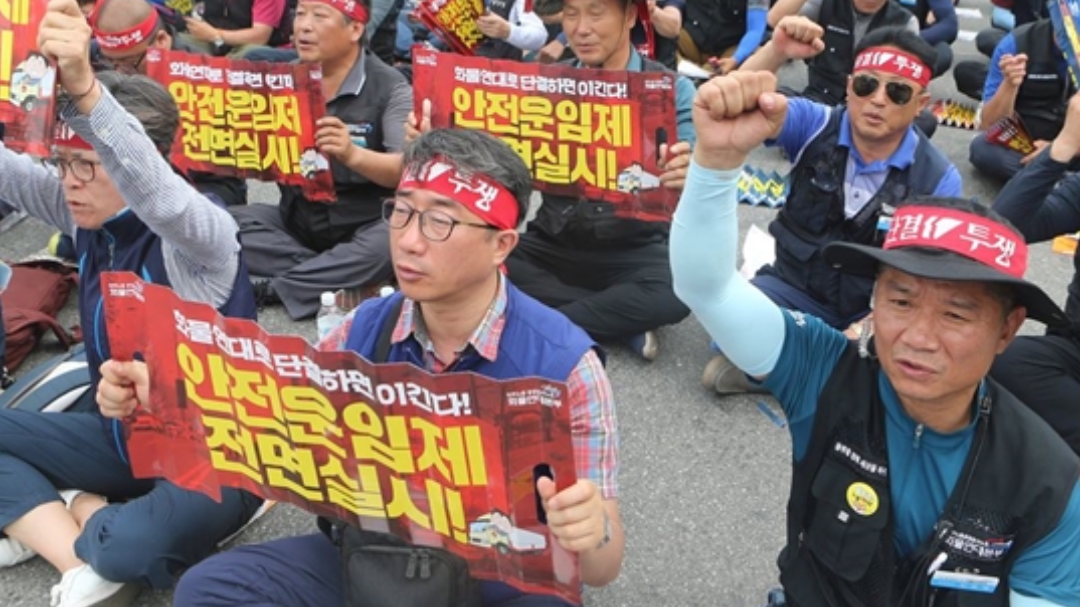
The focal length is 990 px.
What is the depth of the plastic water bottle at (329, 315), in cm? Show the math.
Edge pixels: (330, 291), (320, 341)
Real span ≈ 20.9 cm
Span in the image = √((330 - 320)² + (341 - 291)²) = 51 px
Distance from the camera = focal length · real span / span in the image = 990 · 20.9 / 51 = 405.7 cm
